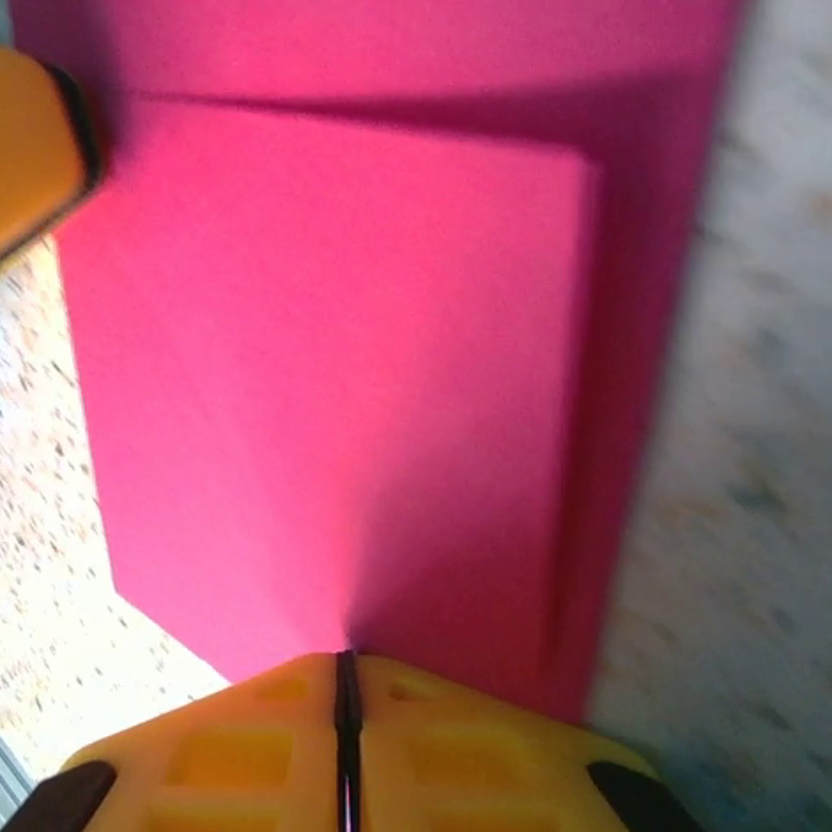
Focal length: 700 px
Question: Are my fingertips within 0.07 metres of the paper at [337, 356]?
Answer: Yep

